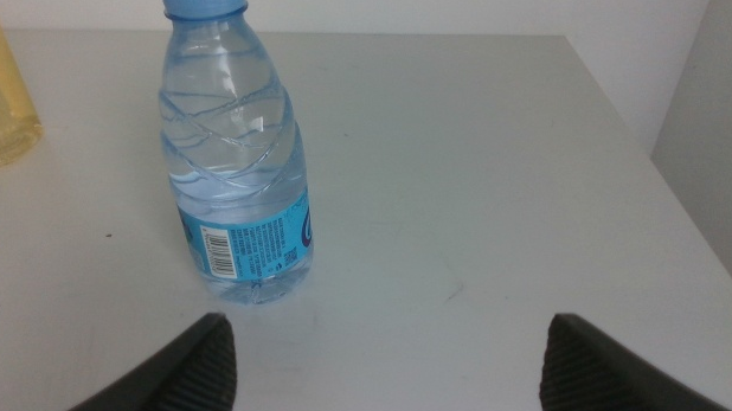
The camera's distance to the spot at 430,386 comes out to 25 centimetres.
From the lens, the spot at 693,13 is about 60 centimetres away.
When the spot at 102,152 and the spot at 391,58 are compared by camera distance, the farther is the spot at 391,58.
Along the camera's viewing axis, the spot at 342,78 is 52 centimetres out.
The distance from the spot at 102,152 to the spot at 697,152 is 62 centimetres.
